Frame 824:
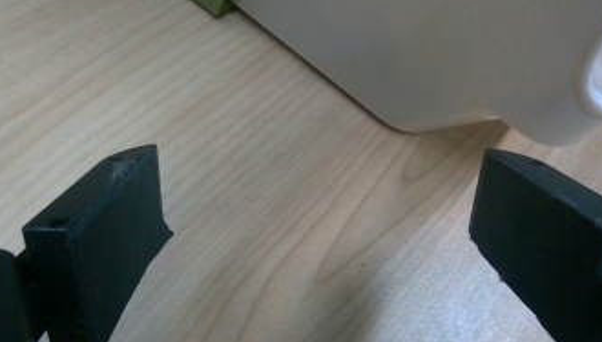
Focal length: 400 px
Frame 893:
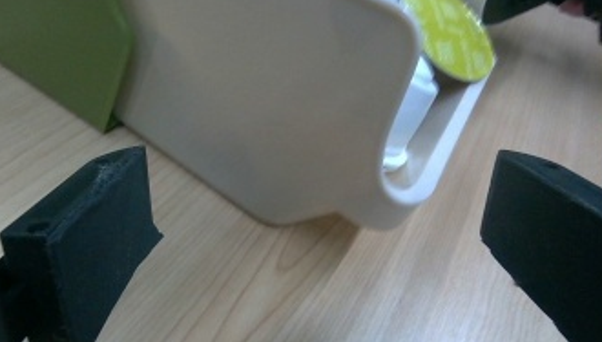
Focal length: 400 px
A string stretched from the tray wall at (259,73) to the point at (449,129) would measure 3 inches.
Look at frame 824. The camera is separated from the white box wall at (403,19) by 5 inches.
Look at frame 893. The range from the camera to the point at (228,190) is 7 inches.
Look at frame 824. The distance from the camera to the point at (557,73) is 4 inches.
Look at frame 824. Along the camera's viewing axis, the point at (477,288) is 5 inches out.
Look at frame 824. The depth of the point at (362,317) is 5 inches.
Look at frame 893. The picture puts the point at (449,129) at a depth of 6 inches.
